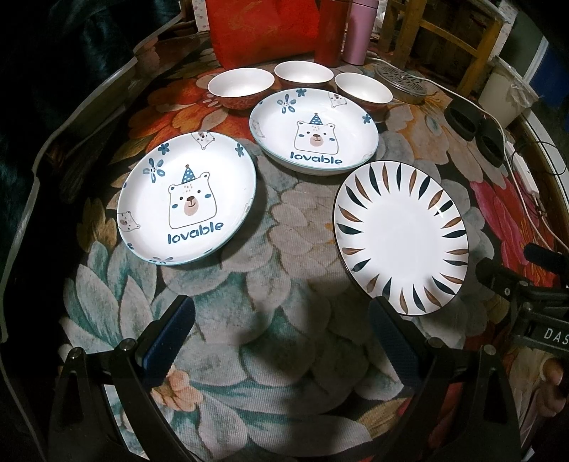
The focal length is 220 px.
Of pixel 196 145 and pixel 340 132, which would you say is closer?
pixel 196 145

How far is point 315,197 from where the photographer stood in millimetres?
271

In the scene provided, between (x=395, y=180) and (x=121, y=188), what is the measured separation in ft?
1.359

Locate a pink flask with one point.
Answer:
(357,30)

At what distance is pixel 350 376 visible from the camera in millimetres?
194

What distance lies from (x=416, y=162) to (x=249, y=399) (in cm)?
41.2

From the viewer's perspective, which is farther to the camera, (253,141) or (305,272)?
(253,141)

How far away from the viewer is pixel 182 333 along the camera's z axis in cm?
9.2

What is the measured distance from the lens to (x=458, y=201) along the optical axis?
0.917 ft

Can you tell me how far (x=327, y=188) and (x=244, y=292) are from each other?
6.47 inches

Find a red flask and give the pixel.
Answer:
(332, 30)

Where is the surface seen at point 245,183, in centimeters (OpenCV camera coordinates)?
(-4.5, -6.2, 24.8)

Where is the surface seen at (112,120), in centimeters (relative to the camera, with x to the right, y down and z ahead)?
(-39.6, -26.9, 33.4)

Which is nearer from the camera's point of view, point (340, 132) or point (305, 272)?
point (305, 272)

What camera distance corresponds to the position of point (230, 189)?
0.260 metres

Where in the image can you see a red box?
[263,28]

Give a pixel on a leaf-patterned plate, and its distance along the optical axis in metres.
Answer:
[400, 237], 0.250 metres

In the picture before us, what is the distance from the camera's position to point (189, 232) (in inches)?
9.47

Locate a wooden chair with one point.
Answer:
(458, 36)

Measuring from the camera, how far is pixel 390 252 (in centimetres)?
24.2

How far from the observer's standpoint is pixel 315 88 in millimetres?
316

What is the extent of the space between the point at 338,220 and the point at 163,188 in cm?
23.0

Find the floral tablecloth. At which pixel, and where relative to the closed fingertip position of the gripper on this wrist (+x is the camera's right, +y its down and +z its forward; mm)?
[284,231], offset (1, -41, 122)
